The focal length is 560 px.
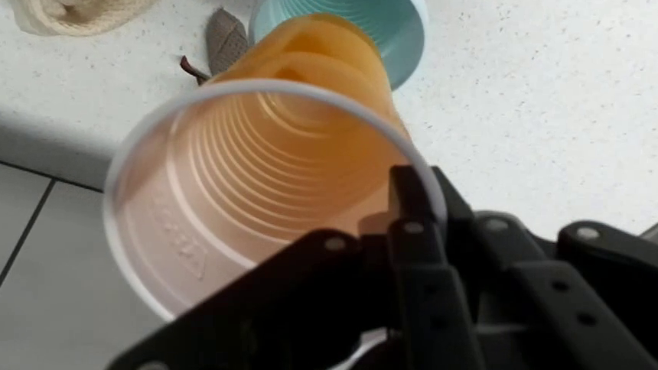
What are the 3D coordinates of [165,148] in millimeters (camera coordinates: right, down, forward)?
(-54, -12, 185)

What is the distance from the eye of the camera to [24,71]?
0.495 meters

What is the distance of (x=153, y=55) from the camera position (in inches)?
18.37

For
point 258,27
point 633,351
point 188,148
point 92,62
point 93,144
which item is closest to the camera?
point 633,351

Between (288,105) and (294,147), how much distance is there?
0.91 inches

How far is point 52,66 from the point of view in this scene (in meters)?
0.487

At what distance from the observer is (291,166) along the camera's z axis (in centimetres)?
22.8

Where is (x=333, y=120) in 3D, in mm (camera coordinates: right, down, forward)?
(2, -28, 243)

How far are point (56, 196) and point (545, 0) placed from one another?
20.15 inches

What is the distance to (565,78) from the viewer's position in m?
0.441

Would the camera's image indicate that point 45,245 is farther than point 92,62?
Yes

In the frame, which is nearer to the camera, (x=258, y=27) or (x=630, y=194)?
(x=258, y=27)

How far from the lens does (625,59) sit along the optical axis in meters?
0.422

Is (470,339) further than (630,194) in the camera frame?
No

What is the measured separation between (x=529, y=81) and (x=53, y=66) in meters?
0.407

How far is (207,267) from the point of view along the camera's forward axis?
0.189m

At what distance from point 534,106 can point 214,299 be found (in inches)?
16.39

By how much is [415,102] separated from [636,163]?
20.6cm

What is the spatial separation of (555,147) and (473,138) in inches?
2.83

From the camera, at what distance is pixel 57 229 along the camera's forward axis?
1.904ft

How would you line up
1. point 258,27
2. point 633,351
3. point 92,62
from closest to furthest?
point 633,351 → point 258,27 → point 92,62

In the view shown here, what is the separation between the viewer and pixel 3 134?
56.4 cm

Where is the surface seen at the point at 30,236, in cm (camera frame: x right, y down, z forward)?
(-30.3, 5.2, 56.7)
